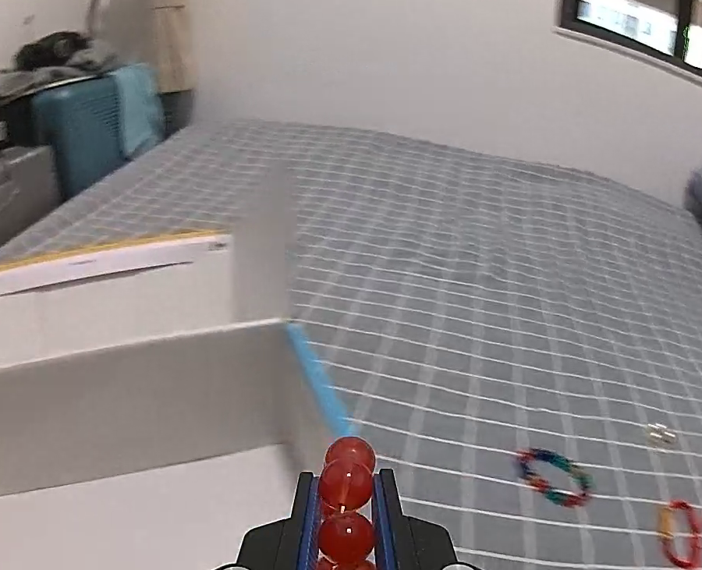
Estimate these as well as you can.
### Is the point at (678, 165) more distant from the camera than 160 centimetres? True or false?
false

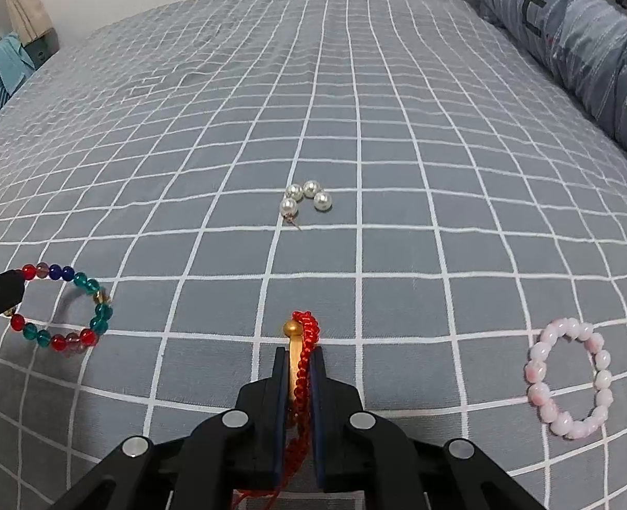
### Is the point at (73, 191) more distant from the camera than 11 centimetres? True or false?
true

